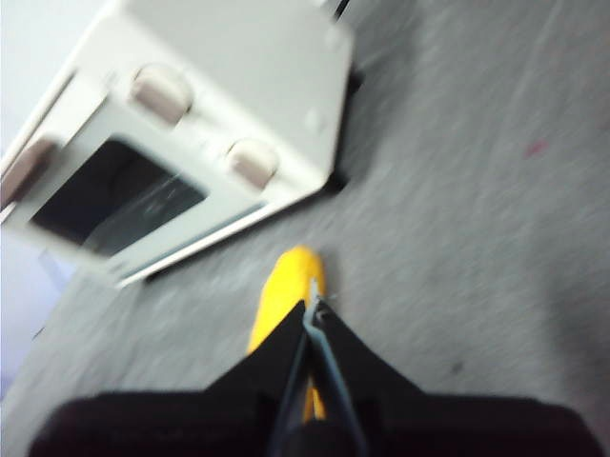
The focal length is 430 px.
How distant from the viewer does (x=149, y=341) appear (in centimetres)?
46.7

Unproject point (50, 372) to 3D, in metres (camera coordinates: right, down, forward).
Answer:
(-0.402, 0.223, 0.660)

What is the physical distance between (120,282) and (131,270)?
41 mm

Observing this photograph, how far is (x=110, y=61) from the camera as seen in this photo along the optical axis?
26.1cm

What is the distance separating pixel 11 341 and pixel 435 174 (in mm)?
1248

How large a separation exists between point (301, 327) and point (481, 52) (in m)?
0.300

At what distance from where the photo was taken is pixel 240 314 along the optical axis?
36.8 centimetres

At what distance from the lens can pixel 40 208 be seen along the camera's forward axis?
40.9 cm

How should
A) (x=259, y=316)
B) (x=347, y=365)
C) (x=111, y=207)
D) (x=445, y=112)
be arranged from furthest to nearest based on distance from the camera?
(x=111, y=207) → (x=445, y=112) → (x=259, y=316) → (x=347, y=365)

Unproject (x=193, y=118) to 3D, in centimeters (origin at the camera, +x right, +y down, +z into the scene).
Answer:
(-7.8, -7.2, 28.5)

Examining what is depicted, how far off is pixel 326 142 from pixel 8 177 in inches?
10.09

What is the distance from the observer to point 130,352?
487 millimetres

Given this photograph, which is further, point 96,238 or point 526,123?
point 96,238

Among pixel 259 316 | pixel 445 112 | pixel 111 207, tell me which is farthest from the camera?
pixel 111 207

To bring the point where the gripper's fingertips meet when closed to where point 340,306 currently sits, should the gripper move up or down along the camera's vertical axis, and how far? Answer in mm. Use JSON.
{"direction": "down", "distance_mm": 27}

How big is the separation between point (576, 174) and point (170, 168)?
0.888 feet

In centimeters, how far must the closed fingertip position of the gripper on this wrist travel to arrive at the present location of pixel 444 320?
11.7

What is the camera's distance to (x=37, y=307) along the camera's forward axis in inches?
44.18

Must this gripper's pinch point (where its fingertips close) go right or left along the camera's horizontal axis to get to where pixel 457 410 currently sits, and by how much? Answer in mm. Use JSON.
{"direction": "right", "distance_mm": 19}

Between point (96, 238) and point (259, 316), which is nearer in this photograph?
point (259, 316)

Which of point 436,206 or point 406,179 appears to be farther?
point 406,179

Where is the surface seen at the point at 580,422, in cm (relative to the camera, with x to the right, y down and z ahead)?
(3.5, 2.5, 5.6)

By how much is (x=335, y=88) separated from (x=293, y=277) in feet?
0.594

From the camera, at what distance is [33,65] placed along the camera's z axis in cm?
89.2

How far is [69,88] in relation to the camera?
283 millimetres

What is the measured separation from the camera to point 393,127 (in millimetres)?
357

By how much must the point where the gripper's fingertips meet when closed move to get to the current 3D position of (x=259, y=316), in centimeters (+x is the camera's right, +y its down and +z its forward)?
(-3.6, 3.5, 15.6)
